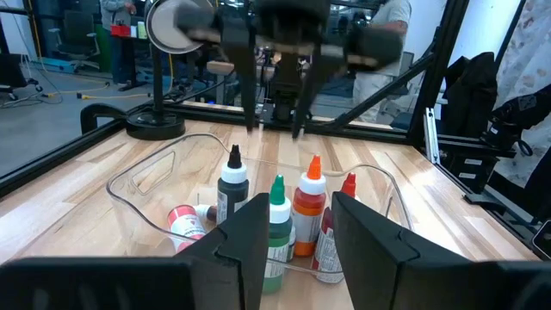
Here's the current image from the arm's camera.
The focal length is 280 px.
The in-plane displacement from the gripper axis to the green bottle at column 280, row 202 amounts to 8 millimetres to the left and 66 millimetres down.
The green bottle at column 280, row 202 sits 140 millimetres from the gripper's fingertips.
